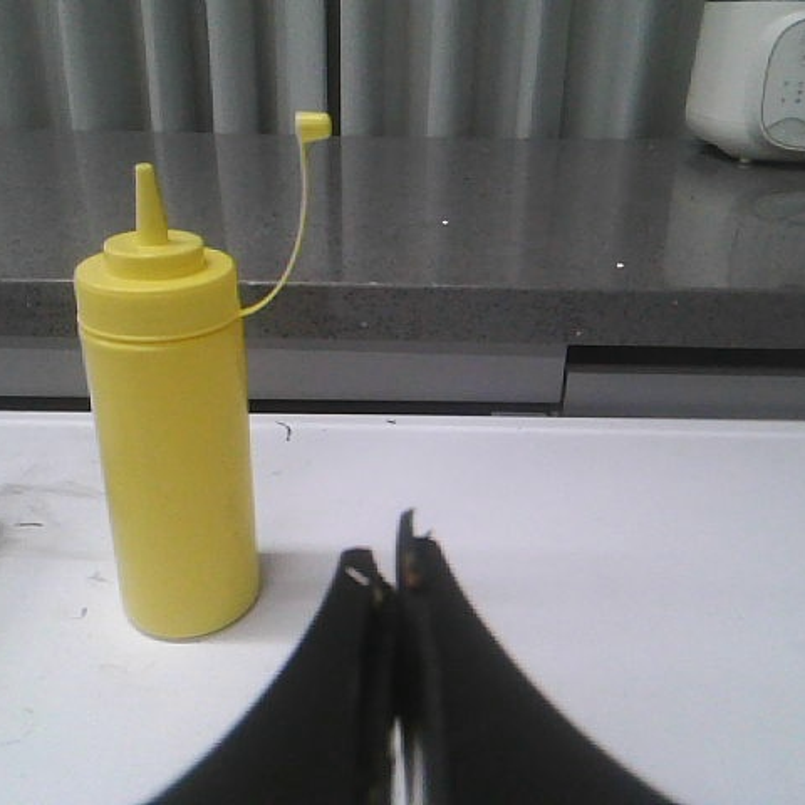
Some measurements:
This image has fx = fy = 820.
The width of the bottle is 6 centimeters.
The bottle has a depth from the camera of 30 centimeters.
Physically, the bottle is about 20 centimeters in length.
